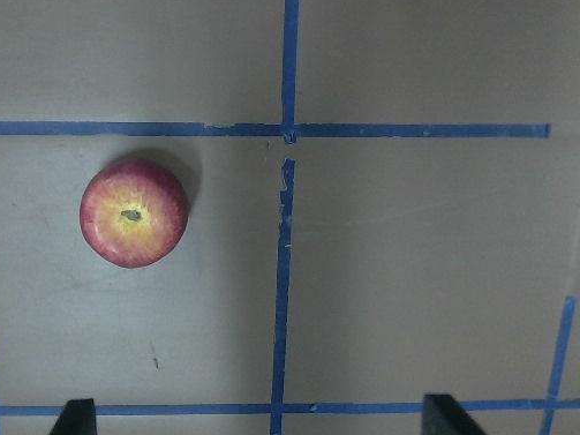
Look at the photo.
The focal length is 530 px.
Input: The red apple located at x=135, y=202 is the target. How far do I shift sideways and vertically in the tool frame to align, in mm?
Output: Left: 66 mm / up: 45 mm.
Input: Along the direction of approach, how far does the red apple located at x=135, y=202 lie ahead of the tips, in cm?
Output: 19.6 cm.
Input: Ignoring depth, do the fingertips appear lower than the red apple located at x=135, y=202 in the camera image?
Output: Yes.
